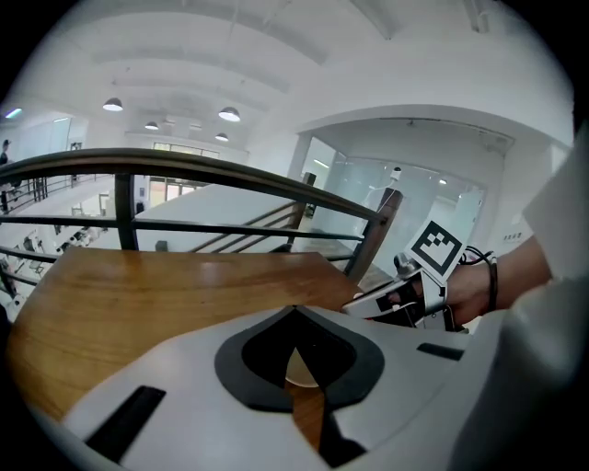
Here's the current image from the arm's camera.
[INFO] camera depth of the dark metal railing @ (x=183, y=166): 12 inches
[INFO] deeper object, point (x=190, y=327) vs point (x=243, y=159): point (x=243, y=159)
[INFO] point (x=341, y=114) to point (x=321, y=201) depth separation: 31 inches
[INFO] depth reading for point (x=389, y=253): 103 inches
[INFO] depth reading for point (x=284, y=132): 111 inches
